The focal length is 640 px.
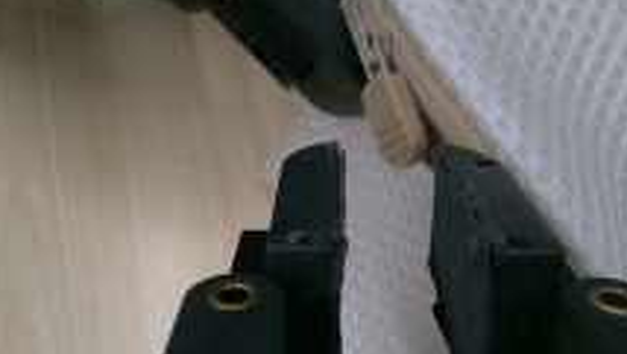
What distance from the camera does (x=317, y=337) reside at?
0.075 m

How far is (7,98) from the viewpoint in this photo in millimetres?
231

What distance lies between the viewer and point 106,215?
0.641ft

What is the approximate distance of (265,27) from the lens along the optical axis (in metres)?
0.133

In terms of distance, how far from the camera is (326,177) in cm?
8.9

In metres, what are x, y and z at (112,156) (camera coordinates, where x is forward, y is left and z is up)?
(0.206, 0.065, 0.007)

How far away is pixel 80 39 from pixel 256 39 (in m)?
0.131

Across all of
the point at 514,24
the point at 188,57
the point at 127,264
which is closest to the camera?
the point at 514,24

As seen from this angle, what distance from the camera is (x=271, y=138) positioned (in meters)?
0.195

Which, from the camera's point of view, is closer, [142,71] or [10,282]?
[10,282]

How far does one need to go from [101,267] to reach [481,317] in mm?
140

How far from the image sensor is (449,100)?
4.71 inches

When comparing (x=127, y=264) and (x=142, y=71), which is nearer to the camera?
(x=127, y=264)

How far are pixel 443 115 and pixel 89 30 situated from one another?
0.167 meters

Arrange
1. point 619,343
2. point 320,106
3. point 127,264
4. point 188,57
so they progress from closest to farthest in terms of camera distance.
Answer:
point 619,343
point 320,106
point 127,264
point 188,57

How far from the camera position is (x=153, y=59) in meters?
0.224

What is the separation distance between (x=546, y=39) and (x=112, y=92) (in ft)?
0.493

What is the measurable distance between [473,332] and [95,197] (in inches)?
5.98

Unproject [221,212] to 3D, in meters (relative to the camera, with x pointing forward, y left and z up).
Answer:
(0.187, 0.027, -0.010)

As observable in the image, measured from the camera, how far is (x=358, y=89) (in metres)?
0.132

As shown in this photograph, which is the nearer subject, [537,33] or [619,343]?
[619,343]

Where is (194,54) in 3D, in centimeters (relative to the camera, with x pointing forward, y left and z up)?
(22.1, 4.1, 4.3)
